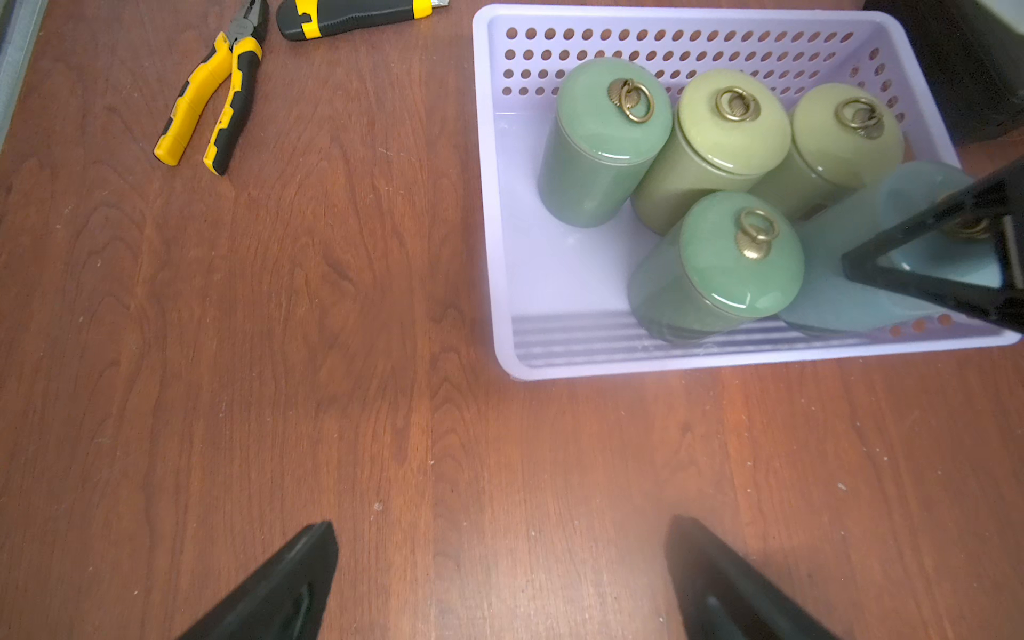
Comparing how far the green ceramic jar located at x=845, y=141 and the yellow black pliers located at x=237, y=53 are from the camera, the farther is the yellow black pliers.
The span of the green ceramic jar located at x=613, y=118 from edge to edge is 6.9 cm.
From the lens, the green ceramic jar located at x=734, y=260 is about 21.2 cm away.
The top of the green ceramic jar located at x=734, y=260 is 9.8 cm above the tabletop.
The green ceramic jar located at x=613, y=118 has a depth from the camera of 23.2 cm.
